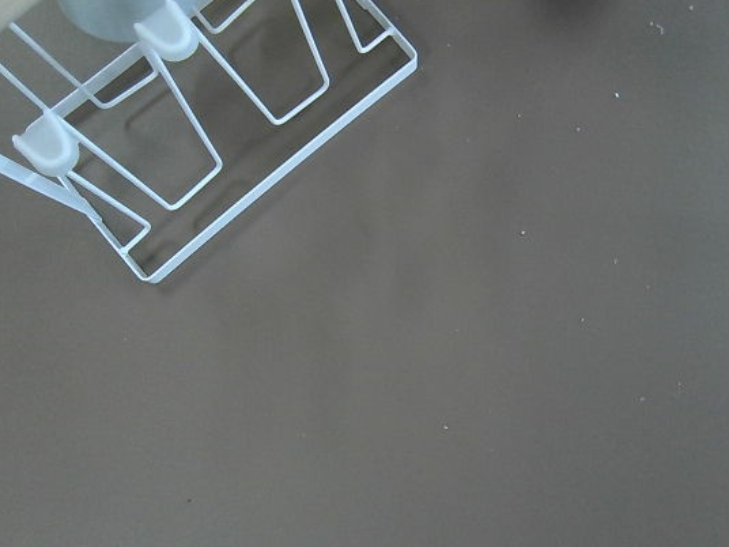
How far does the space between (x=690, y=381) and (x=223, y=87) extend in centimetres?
35.4

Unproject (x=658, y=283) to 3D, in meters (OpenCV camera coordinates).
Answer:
(0.185, 0.006, 0.390)

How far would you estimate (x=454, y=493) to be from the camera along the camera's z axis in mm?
381

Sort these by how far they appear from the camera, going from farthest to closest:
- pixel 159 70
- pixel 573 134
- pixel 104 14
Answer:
pixel 573 134 > pixel 104 14 > pixel 159 70

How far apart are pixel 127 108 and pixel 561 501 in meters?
0.376

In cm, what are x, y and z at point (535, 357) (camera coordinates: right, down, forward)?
(10.7, 5.2, 39.0)

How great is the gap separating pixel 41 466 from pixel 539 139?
14.90 inches

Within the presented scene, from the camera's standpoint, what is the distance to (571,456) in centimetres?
37.9

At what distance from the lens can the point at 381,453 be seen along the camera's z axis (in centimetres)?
38.8

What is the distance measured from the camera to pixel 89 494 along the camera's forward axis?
39.7 cm

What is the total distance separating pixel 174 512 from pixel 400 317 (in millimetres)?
184

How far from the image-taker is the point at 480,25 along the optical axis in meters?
0.424

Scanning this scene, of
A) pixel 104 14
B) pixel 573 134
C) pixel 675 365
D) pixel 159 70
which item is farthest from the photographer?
pixel 573 134

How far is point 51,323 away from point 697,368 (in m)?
0.409

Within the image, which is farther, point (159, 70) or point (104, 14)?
point (104, 14)

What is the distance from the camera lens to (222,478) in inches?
15.47

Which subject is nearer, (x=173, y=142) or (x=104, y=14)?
(x=104, y=14)

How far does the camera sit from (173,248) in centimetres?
41.7

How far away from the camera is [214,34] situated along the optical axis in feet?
1.428

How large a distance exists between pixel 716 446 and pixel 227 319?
313mm

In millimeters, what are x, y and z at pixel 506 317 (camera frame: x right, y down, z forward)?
(90, 28, 394)

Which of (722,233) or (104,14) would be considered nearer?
(104,14)

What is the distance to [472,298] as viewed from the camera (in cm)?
39.8
